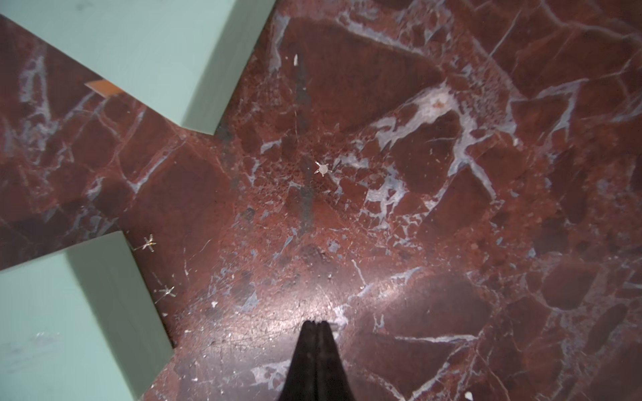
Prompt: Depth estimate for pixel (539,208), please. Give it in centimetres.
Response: Looks like 14.7 cm.

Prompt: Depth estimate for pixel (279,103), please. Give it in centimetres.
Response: Looks like 13.9 cm.

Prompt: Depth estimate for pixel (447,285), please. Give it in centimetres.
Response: Looks like 15.6 cm.

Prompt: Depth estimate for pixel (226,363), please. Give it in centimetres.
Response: Looks like 16.8 cm.

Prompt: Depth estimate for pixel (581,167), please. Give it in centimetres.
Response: Looks like 14.3 cm.

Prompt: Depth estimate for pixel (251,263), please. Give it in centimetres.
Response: Looks like 15.6 cm.

